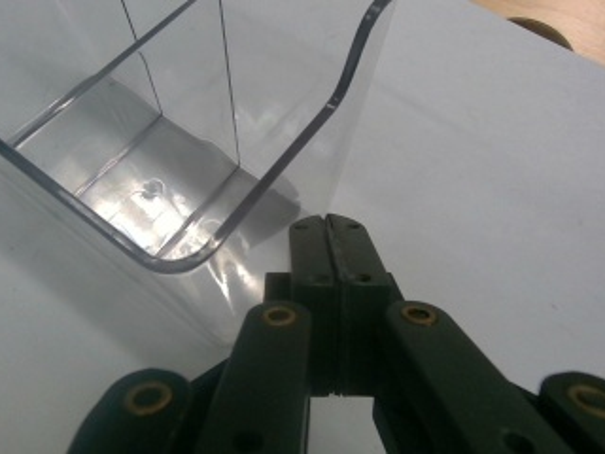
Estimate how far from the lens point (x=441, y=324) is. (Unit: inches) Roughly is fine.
I'd estimate 3 in.
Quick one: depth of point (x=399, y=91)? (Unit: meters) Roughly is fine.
0.19 m or so.
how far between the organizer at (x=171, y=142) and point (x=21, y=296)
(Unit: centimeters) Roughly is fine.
My estimate is 8 cm.
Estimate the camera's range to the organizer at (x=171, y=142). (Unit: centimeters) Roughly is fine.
Close to 17 cm.
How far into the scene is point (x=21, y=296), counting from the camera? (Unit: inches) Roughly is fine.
Looks like 5 in.
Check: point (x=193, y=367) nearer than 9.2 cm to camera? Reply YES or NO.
NO
